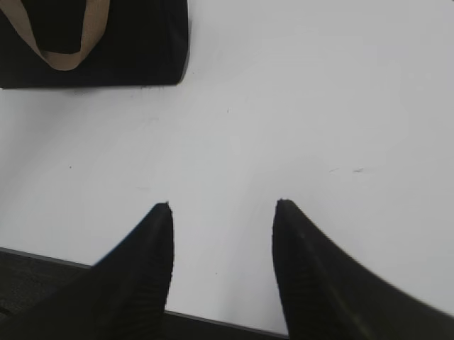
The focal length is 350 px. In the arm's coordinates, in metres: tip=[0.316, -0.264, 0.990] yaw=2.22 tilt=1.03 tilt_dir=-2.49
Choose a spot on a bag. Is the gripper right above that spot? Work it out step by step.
Bag: pixel (106, 42)
Going straight down, the gripper lands at: (225, 331)
Error right in the picture ≈ -0.134 m
Error up in the picture ≈ 0.300 m
Picture right, in the arm's axes = (cos(yaw), sin(yaw)) = (cos(2.22), sin(2.22)) = (-0.605, 0.797)
Picture up, in the arm's axes = (-sin(yaw), cos(yaw)) = (-0.797, -0.605)
Move = error right · picture right + error up · picture up = -0.134 · (-0.605, 0.797) + 0.300 · (-0.797, -0.605) = (-0.158, -0.288) m
Goal = tip + move = (0.316, -0.264) + (-0.158, -0.288) = (0.158, -0.552) m
Distance to move = √((-0.158)² + (-0.288)²) = 0.328 m
Lined up (within 0.02 m)? 0.328 ≥ 0.02, so no
